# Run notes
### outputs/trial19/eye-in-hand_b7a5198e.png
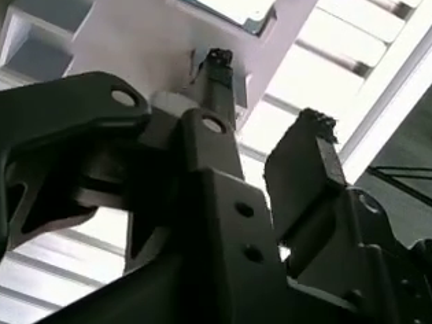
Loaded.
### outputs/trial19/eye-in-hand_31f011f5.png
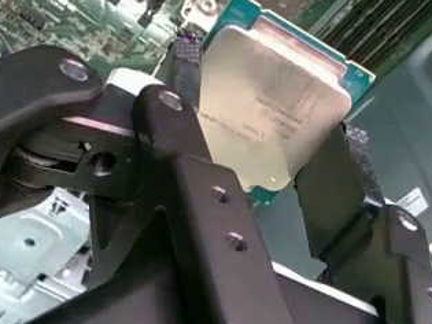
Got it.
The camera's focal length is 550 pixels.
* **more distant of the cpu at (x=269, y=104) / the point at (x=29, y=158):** the cpu at (x=269, y=104)
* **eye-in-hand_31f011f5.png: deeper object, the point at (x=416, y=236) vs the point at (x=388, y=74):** the point at (x=388, y=74)
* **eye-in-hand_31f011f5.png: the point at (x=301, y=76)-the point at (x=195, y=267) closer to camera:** the point at (x=195, y=267)
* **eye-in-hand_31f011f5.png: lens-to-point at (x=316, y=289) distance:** 91 millimeters
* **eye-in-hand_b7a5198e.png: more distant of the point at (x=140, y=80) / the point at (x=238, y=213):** the point at (x=140, y=80)
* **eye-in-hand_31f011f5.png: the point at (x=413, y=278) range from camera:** 96 millimeters
